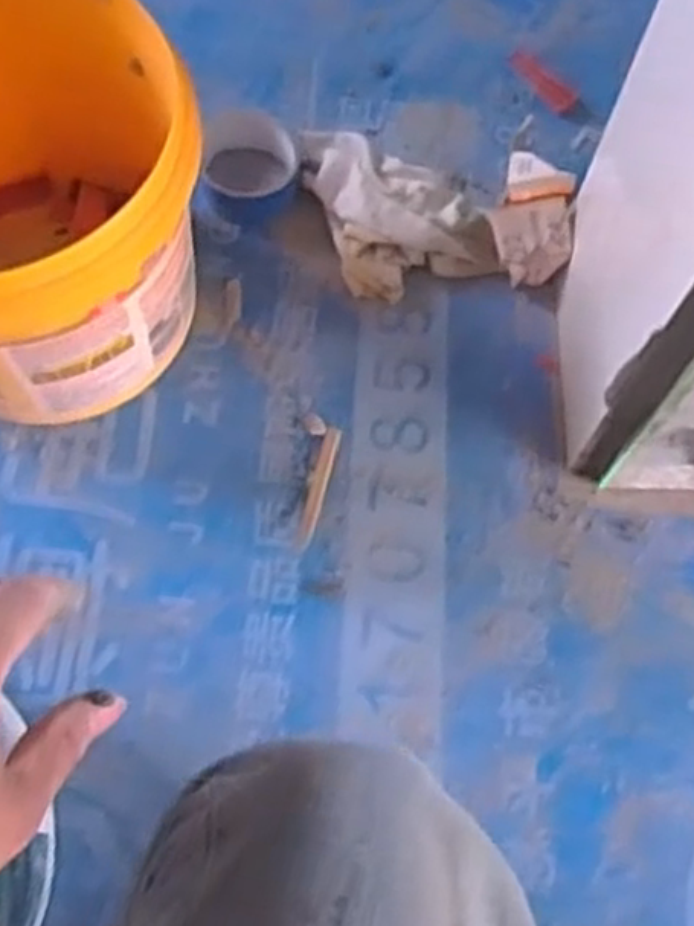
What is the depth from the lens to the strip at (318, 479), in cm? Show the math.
Edge pixels: (327, 424), (307, 546)
Actual size across the view ≈ 9.0 cm
Apparent size = √((327 − 307)² + (546 − 424)²) = 124 px
Focal length ≈ 1080 px
Depth = focal length × actual size / apparent size = 1080 × 9.0 / 124 = 78.4 cm
